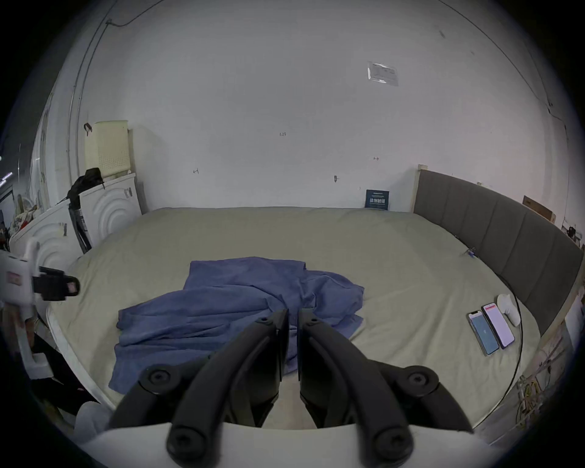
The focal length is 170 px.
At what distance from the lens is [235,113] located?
2.950ft

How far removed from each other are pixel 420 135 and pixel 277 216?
1.151m

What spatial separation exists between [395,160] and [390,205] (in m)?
0.322

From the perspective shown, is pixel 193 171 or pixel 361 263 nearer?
pixel 361 263

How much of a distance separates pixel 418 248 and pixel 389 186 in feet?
2.127

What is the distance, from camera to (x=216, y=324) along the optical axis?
308mm

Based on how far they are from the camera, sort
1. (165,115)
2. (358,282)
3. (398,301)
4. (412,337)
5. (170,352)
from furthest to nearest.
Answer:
(165,115), (358,282), (398,301), (412,337), (170,352)

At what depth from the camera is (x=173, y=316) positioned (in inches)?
12.28

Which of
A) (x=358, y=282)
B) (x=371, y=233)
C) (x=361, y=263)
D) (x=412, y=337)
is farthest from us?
(x=371, y=233)

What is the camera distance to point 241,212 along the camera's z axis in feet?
3.264

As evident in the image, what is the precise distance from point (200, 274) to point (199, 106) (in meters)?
1.144

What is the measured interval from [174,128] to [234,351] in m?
1.469

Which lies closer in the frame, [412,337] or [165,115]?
[412,337]

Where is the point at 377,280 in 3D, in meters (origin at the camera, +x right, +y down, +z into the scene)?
(0.237, 0.130, 0.437)

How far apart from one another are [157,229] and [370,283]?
103.4 centimetres

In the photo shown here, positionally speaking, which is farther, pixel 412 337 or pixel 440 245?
pixel 440 245

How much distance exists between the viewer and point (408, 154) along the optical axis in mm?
939

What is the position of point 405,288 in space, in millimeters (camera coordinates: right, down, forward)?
(308, 149, 393)

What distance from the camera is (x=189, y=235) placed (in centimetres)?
70.3

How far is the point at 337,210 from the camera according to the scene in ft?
3.330

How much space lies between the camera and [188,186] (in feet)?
3.680

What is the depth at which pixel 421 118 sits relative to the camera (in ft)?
2.646

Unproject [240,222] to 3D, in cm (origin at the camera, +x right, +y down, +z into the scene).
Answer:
(-26.1, -5.9, 84.3)
